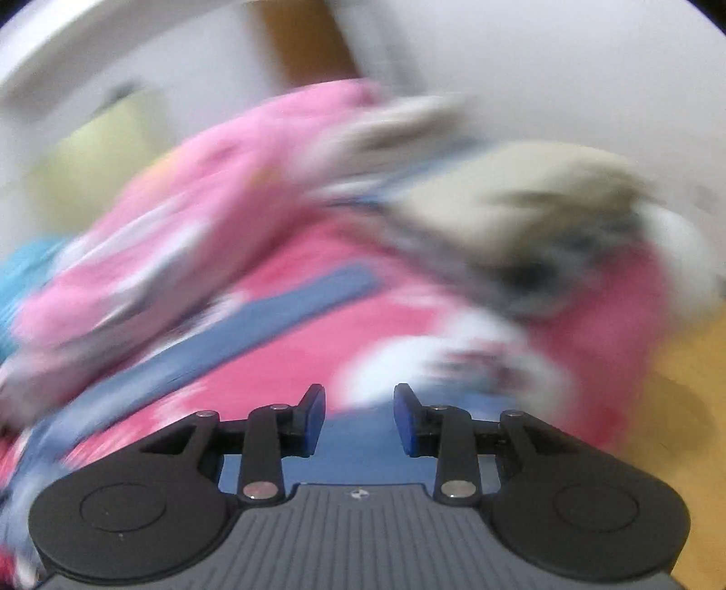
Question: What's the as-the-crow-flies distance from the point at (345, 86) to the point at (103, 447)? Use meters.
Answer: They're about 1.028m apart.

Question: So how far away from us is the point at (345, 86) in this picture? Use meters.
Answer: Looks like 0.821m.

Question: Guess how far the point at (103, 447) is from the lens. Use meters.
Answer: 0.368m from the camera.

